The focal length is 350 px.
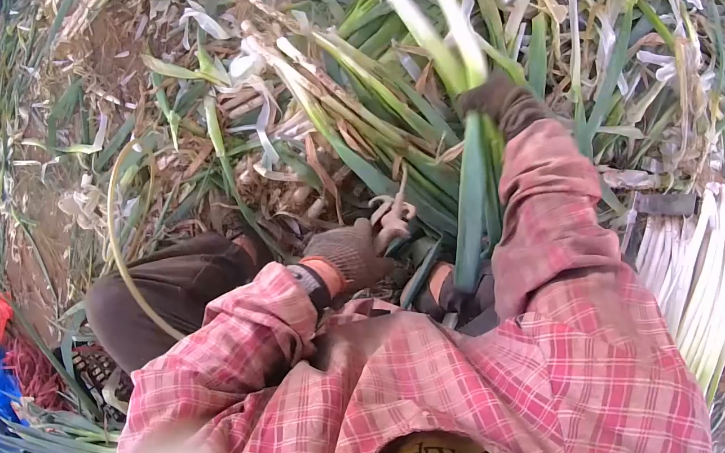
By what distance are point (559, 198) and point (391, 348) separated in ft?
0.732

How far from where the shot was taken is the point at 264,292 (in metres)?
0.353

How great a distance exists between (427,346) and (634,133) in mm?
661

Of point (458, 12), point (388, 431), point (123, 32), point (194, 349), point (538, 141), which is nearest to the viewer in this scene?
point (388, 431)

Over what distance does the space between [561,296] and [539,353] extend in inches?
2.10

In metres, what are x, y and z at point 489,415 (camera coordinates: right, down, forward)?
(0.088, 0.137, 0.208)

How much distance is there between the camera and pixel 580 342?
20.9 cm

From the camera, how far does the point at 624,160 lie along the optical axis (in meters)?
0.656

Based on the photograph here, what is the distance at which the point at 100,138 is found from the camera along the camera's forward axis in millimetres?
758

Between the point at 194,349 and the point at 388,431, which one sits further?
the point at 194,349

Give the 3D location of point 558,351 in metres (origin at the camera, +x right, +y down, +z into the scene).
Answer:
(0.151, 0.102, 0.227)

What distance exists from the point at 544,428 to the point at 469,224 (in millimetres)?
353

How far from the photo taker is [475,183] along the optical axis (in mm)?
490

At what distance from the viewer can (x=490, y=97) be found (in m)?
0.413

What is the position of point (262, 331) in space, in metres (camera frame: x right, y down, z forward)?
(-0.100, 0.108, 0.328)

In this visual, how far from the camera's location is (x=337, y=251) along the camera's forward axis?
1.358 ft

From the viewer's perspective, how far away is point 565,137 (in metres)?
0.337

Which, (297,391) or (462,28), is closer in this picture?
(297,391)

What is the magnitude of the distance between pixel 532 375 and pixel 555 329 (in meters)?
0.041

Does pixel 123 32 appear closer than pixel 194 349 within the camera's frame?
No

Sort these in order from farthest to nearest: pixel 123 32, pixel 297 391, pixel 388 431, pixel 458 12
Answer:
pixel 123 32 > pixel 458 12 > pixel 297 391 > pixel 388 431

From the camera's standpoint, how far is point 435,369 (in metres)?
0.276

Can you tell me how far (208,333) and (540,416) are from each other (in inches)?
12.14
